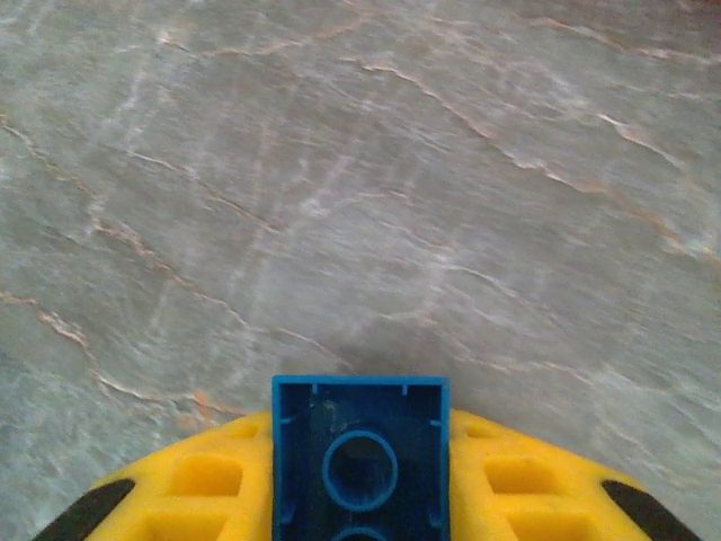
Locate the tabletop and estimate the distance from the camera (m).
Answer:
(361, 169), 0.114 m

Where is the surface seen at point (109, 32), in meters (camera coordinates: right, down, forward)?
(-0.076, -0.069, 0.129)

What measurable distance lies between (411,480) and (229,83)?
0.11 meters

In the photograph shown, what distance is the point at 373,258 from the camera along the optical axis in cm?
10.9

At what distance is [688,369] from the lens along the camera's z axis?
0.323 ft

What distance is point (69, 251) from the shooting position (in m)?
0.11

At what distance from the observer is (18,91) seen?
4.97 inches

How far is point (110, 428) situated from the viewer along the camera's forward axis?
103 millimetres

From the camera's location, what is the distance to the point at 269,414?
0.09 metres

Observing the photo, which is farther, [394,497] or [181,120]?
[181,120]

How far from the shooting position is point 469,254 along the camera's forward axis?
0.353 ft

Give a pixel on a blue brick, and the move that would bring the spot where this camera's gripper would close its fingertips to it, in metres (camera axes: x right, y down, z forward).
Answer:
(361, 451), offset (-0.001, -0.001, -0.013)

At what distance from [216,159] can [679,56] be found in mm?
126

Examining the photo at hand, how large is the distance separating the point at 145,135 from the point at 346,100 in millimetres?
56

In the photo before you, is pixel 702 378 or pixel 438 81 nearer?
pixel 702 378

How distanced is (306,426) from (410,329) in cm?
3.4

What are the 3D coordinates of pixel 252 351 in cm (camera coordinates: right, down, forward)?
(-2.7, 2.0, 10.5)

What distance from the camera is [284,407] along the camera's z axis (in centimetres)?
7.8

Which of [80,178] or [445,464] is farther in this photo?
[80,178]
